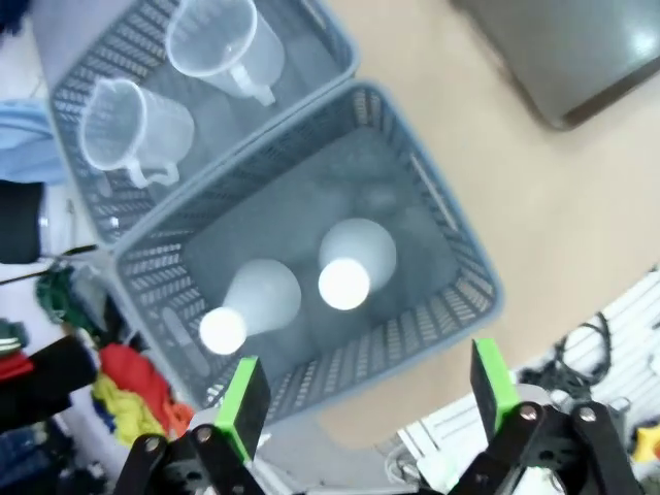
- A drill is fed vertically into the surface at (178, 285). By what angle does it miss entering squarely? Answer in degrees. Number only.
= 86
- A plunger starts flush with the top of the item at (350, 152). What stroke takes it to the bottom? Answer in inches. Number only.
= 5
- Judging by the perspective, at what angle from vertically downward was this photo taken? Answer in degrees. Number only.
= 12
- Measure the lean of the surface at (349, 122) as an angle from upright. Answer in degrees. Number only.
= 3
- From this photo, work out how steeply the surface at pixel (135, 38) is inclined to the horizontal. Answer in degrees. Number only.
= 87
